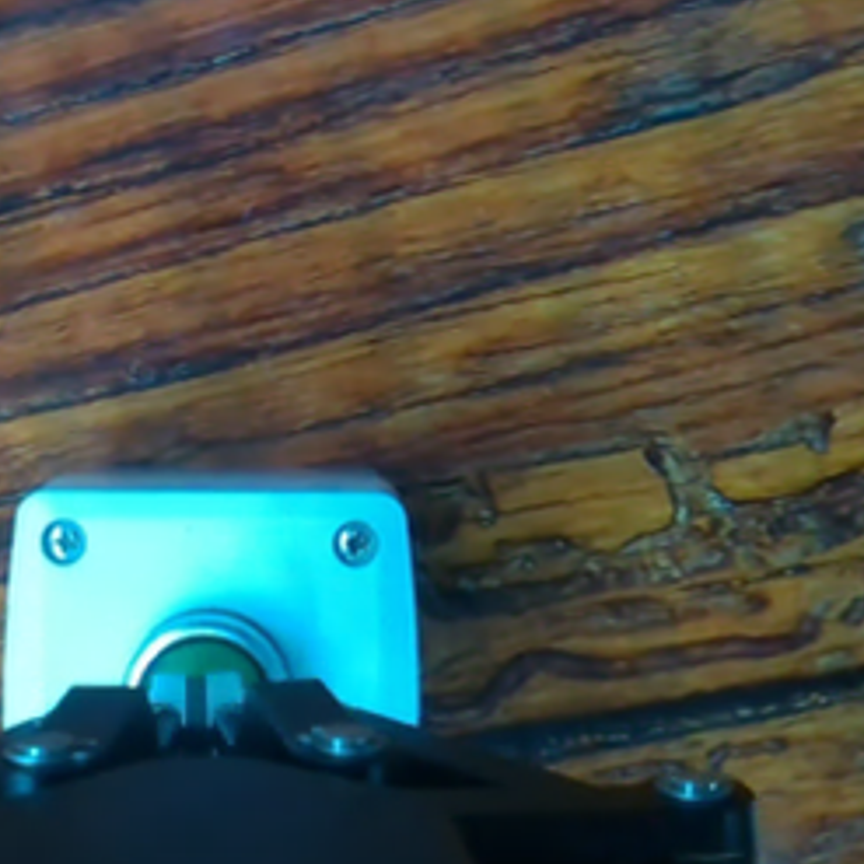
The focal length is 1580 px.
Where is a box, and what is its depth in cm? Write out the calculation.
Location: (215, 599)
Edge pixels: (4, 600), (413, 596)
Size in pixels = sqrt((413 - 4)^2 + (600 - 596)^2) = 409 px
Actual size: about 7.3 cm
Depth = focal length * actual size / size in pixels = 1580 * 7.3 / 409 = 28.2 cm
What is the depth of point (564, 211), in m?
0.357
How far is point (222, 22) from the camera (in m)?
0.364
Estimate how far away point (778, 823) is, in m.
0.345
